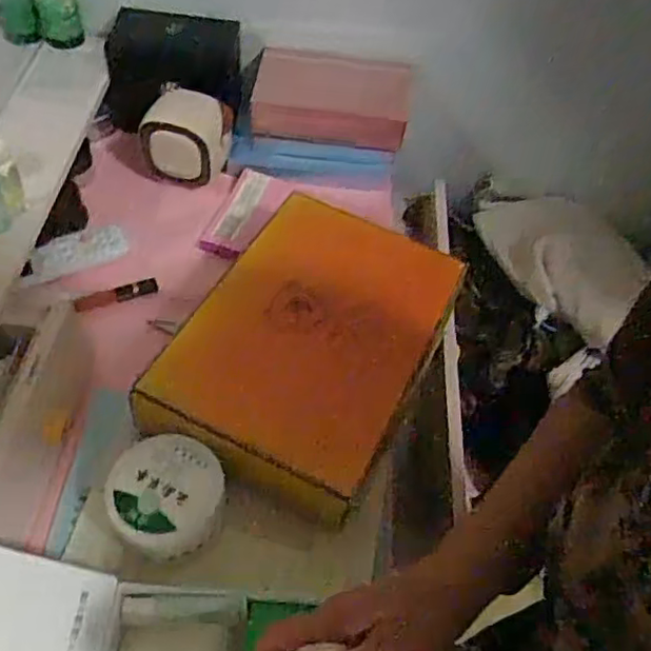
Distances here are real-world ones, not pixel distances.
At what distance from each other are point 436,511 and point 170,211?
0.47 m

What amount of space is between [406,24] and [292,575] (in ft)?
2.31

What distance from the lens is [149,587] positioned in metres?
0.50

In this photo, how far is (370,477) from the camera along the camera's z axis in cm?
55.6

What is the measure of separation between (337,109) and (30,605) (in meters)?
0.63

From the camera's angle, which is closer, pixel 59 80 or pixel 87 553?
pixel 87 553

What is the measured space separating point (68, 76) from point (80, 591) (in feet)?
1.96

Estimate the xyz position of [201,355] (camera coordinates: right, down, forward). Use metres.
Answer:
(-0.113, 0.027, 0.607)

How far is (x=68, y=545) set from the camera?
0.56 meters

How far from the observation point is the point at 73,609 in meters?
0.46

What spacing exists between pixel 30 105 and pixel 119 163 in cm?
12.3

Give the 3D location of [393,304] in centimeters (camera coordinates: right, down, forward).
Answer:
(6.6, -2.0, 64.9)

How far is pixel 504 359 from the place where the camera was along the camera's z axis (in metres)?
0.83

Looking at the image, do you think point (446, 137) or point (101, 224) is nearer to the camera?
point (101, 224)

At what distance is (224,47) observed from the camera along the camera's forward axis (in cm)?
83.3

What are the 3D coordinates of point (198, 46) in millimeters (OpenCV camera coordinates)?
(-157, -344, 823)

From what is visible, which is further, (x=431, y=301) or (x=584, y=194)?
(x=584, y=194)

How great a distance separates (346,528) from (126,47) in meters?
0.61

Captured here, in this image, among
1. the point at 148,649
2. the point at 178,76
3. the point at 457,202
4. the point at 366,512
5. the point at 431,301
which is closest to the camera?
the point at 148,649

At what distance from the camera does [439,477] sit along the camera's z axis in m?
0.57

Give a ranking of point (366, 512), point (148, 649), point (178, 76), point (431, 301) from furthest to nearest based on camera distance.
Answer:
1. point (178, 76)
2. point (431, 301)
3. point (366, 512)
4. point (148, 649)

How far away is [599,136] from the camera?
90.0 centimetres

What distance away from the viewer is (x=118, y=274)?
28.09 inches
